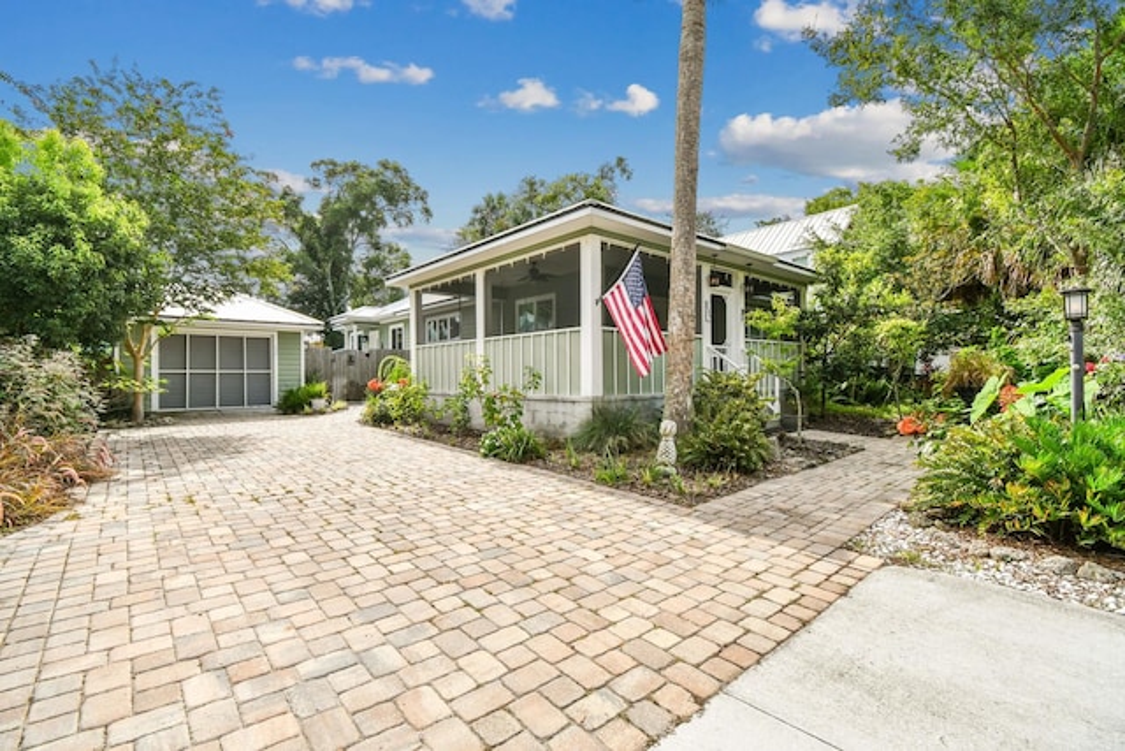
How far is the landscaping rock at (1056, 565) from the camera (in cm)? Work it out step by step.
Edge pixels: (1037, 561), (1078, 568)
Actual span ≈ 26.8 cm
Apparent span = √((1078 - 1037)² + (568 - 561)²) = 42 px
Focal length ≈ 510 px
Depth = focal length · actual span / apparent span = 510 · 26.8 / 42 = 325.4 cm
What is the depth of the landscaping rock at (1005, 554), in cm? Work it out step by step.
Edge pixels: (988, 552), (1027, 555)
Actual span ≈ 27.2 cm
Apparent span = √((1027 - 988)² + (555 - 552)²) = 39 px
Depth = focal length · actual span / apparent span = 510 · 27.2 / 39 = 355.7 cm
